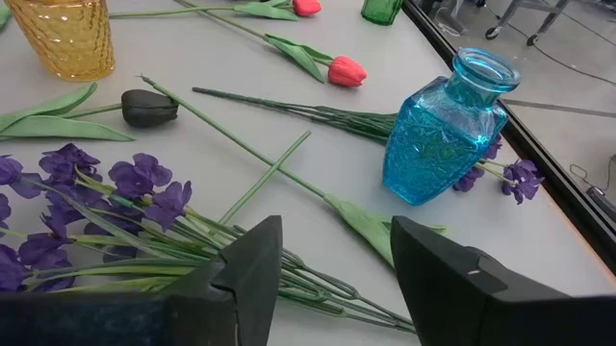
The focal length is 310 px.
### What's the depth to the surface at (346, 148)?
31 cm or so.

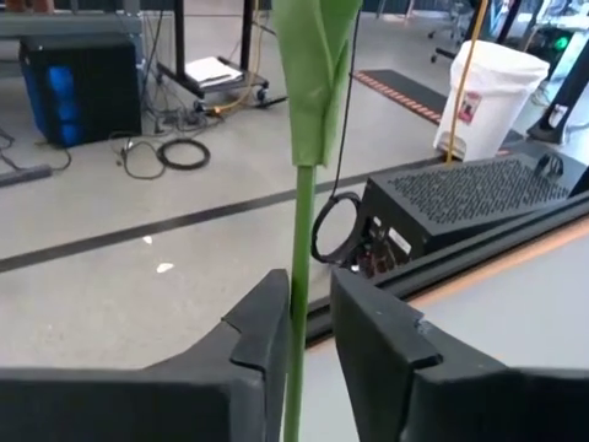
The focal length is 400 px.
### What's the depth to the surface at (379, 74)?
356 cm or so.

